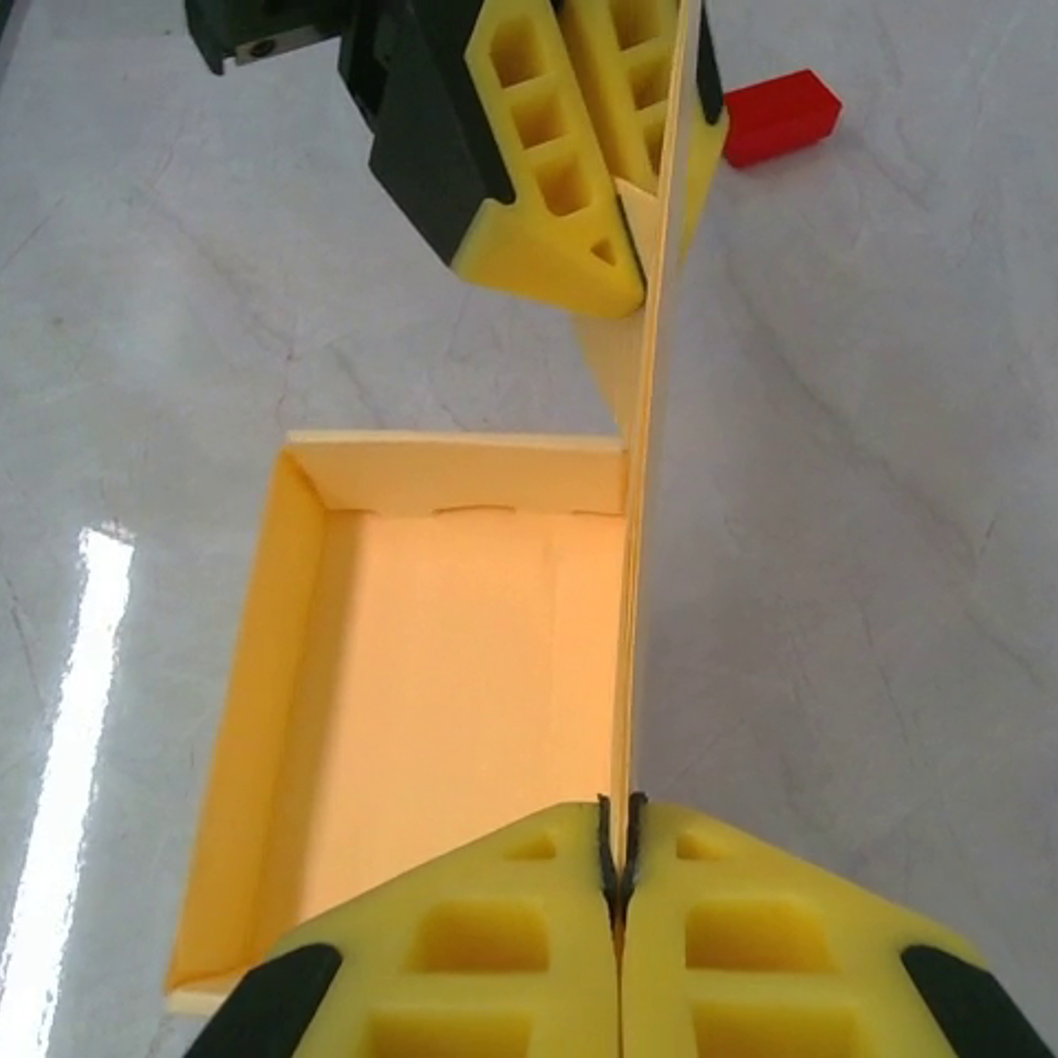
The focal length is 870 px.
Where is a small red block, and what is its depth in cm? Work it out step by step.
Position in the image: (781, 115)
Edge pixels: (767, 82), (789, 151)
Size in the image = sqrt((789 - 767)^2 + (151 - 82)^2) = 72 px
Physical size ≈ 3.6 cm
Depth = focal length * physical size / size in the image = 870 * 3.6 / 72 = 43.5 cm
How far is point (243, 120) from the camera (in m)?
0.431
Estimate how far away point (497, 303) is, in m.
0.396
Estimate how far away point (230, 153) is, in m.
0.420
